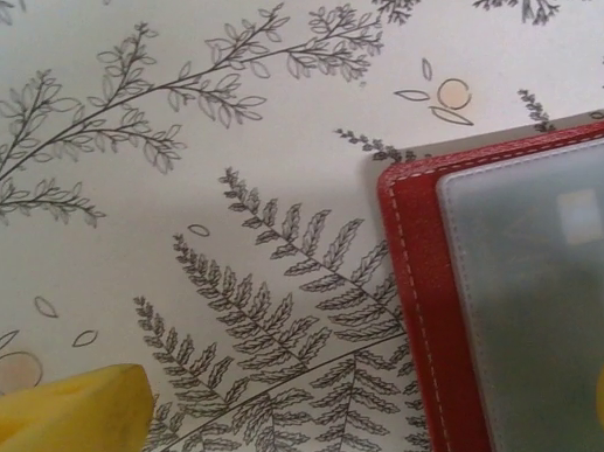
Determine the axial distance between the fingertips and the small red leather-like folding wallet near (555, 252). The along-axis distance from the fingertips to the small red leather-like folding wallet near (555, 252) works out to 0.7 in.
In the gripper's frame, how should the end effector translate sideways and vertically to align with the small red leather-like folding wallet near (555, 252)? In the tool frame, pointing the fingers straight at the small red leather-like folding wallet near (555, 252) calls for a shift of 1.6 in to the right and 0.8 in up.
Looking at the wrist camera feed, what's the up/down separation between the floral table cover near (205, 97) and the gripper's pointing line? In the gripper's frame, the floral table cover near (205, 97) sits relative to its pointing line, up or down, at 2.0 in up.
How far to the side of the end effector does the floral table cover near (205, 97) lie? The lateral move that lines the hand up with the floral table cover near (205, 97) is 1.6 in to the left.
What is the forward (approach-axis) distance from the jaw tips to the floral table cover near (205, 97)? The remaining forward travel before the fingers are even with the floral table cover near (205, 97) is 1.6 in.
